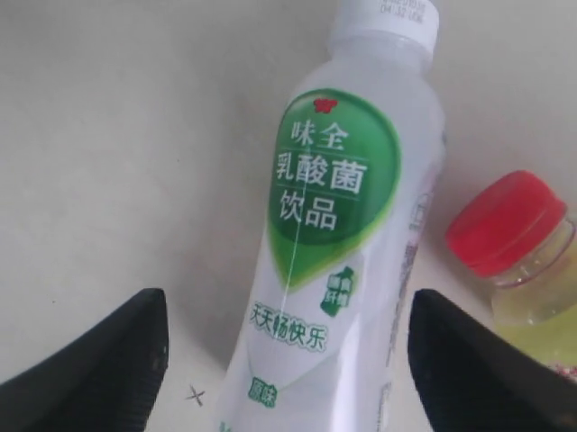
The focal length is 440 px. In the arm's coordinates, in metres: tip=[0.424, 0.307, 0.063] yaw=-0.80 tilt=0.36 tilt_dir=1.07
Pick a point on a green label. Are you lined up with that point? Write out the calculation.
Green label: at (335, 224)
Where the gripper would land: (292, 296)
Error right in the picture: about 0.013 m
Error up in the picture: about 0.024 m
Picture right, in the arm's axes = (cos(yaw), sin(yaw)) = (cos(-0.80), sin(-0.80)) = (0.697, -0.717)
Picture up, in the arm's axes = (-sin(yaw), cos(yaw)) = (0.717, 0.697)
Move = error right * picture right + error up * picture up = 0.013 * (0.697, -0.717) + 0.024 * (0.717, 0.697) = (0.026, 0.007) m
New position = tip + move = (0.424, 0.307) + (0.026, 0.007) = (0.450, 0.314) m
Distance to move = sqrt(0.026^2 + 0.007^2) = 0.027 m
Lined up (within 0.02 m)? 0.027 >= 0.02, so no
